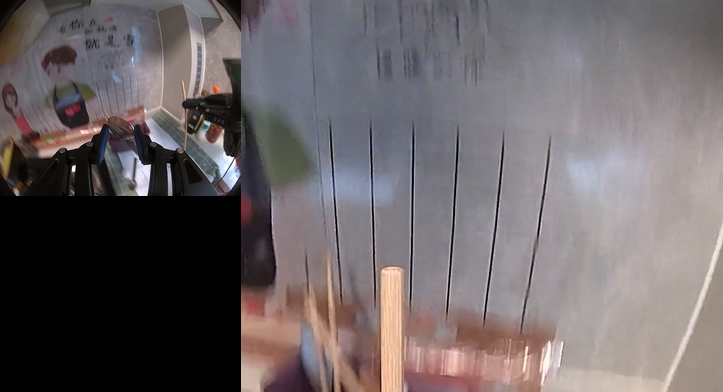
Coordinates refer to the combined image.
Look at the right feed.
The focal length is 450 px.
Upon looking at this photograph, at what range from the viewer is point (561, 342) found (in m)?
0.461

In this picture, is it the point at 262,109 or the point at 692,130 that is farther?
the point at 262,109

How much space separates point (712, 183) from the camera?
38.8cm

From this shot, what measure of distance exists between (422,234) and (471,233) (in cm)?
4.9

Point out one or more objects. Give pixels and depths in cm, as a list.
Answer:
- wooden chopstick (391, 348): 11.8 cm

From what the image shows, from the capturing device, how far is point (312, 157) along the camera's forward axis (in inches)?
16.65

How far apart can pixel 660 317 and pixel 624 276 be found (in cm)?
6.6

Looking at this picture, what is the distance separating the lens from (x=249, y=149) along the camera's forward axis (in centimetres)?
42.6

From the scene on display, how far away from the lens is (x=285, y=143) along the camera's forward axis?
1.380ft

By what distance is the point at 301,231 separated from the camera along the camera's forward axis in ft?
1.485

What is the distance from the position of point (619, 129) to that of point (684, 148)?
0.064 metres

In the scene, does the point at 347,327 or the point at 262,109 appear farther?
the point at 347,327

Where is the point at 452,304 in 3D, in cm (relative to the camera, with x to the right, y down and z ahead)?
(-3.1, 11.4, 46.2)

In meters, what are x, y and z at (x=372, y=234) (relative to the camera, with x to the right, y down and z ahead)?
(-0.111, 0.039, 0.446)

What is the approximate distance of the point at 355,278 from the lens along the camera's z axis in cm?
46.5

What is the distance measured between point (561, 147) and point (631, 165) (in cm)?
6.7

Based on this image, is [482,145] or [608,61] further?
[482,145]

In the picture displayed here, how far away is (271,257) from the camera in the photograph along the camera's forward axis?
0.468 metres
